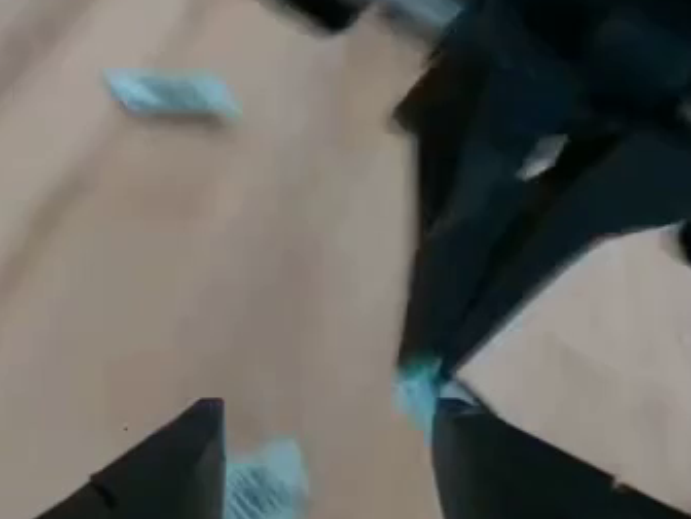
(1) Would a 5.7 in advance of the TCP along its approach vector fall short of the sachet at 264,493?
Solution: Nope
(2) Q: in the gripper's own frame, how should the end effector translate to align with the sachet at 264,493 (inches)?
Solution: Left: 0.4 in and down: 3.5 in
